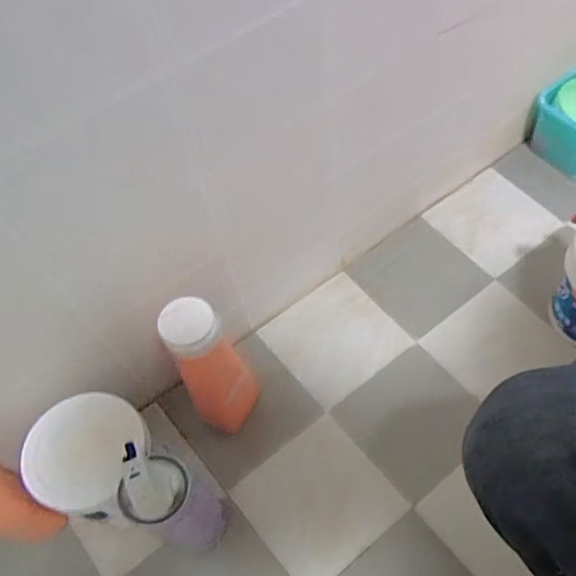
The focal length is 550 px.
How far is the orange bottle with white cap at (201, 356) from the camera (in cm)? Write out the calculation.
Edge pixels: (168, 303), (244, 424)
Physical span ≈ 14.9 cm
Span in the image = √((244 - 168)² + (424 - 303)²) = 143 px
Distance = focal length · physical span / span in the image = 550 · 14.9 / 143 = 57.3 cm
